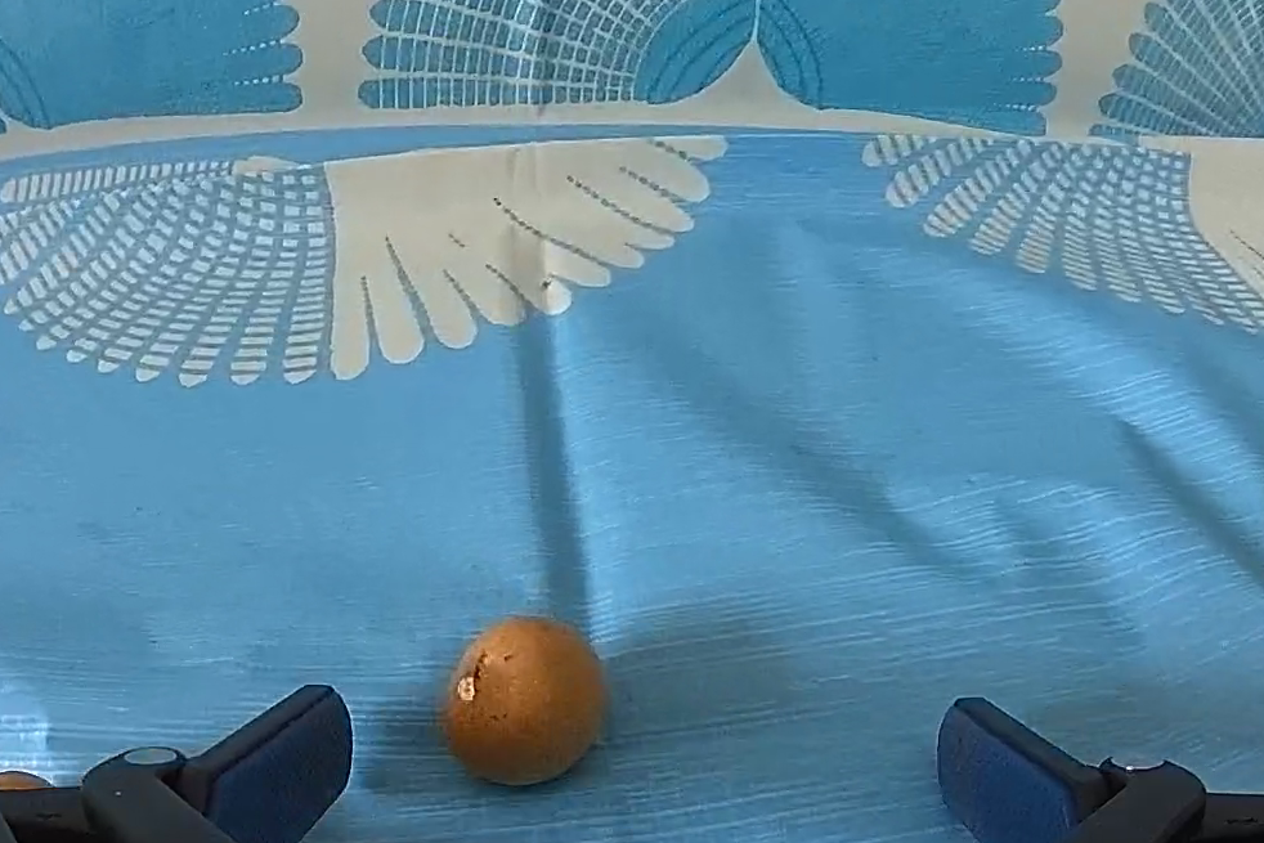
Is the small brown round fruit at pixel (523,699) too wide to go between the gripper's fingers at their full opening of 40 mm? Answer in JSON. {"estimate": false}
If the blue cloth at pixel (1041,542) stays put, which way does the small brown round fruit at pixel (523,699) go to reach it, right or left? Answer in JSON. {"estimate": "right"}
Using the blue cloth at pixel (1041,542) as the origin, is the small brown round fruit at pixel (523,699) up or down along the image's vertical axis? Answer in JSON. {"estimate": "down"}
